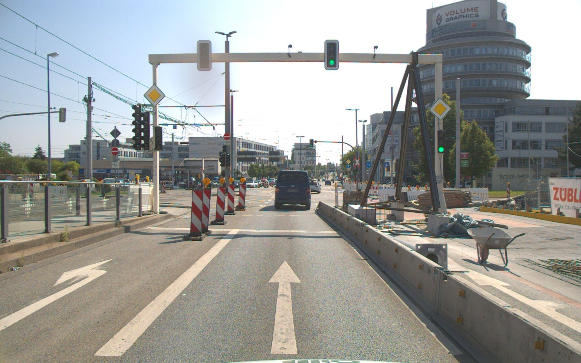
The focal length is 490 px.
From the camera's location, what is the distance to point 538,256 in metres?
10.4

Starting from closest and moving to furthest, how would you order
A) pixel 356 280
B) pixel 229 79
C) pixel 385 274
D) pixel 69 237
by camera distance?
pixel 356 280
pixel 385 274
pixel 69 237
pixel 229 79

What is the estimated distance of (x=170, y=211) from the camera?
20.4m

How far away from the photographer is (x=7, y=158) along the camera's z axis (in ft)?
175

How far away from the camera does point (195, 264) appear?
859 cm

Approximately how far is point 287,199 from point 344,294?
17712mm

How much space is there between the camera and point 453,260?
9456 millimetres

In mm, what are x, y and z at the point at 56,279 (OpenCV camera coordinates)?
(-3594, 1443, 7354)

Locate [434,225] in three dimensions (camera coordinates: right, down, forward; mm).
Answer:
(4399, 1406, 15487)

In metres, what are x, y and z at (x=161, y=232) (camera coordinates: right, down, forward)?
(-3.67, 1.42, 13.37)

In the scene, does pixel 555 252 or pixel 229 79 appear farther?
pixel 229 79

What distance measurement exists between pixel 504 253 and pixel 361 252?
3394 mm

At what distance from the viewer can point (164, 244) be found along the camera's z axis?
36.5 feet

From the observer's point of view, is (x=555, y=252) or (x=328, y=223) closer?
(x=555, y=252)

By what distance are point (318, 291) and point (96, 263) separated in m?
4.31

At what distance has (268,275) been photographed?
777cm

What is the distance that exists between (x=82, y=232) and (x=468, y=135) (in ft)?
179

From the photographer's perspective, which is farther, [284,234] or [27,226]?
[284,234]

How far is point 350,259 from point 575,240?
7.10 m

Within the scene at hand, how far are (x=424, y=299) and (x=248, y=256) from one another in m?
4.21

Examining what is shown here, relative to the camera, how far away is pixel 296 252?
10174mm

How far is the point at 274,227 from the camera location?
15551mm

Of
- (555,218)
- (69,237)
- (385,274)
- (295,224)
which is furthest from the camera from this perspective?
(555,218)
